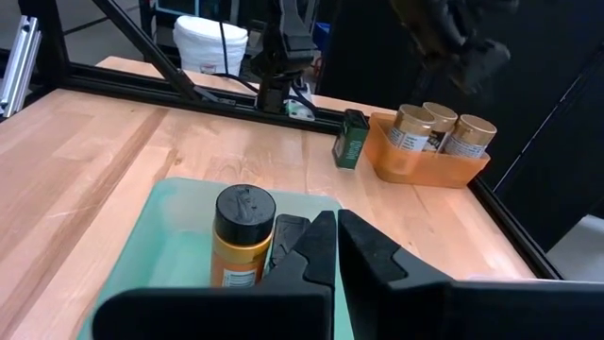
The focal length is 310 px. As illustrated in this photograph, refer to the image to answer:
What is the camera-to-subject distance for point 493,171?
1.376 meters

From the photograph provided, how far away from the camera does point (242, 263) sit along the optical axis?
9.18 inches

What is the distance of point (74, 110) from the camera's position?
46.6 centimetres

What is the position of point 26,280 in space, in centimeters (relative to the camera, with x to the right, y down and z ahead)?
(-23.1, 9.1, 25.3)

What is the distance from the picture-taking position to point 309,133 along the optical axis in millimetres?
573

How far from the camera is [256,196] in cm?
23.4

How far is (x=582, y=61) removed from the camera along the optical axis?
3.454ft

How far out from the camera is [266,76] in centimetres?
52.0

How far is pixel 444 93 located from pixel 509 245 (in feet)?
2.935

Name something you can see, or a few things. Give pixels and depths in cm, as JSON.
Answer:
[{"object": "small dark green block", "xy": [348, 150], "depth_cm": 48.0}, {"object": "dark lid", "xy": [243, 234], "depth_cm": 21.7}]

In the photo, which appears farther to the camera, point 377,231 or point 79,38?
point 79,38

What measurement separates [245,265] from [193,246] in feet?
0.353

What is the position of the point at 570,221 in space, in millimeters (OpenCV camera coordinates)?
(1355, 254, 1539)

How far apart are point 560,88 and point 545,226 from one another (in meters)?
0.810

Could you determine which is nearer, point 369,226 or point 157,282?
point 369,226

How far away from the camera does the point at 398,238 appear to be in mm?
397

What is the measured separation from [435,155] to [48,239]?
49.2 cm

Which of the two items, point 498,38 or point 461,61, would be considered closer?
point 461,61
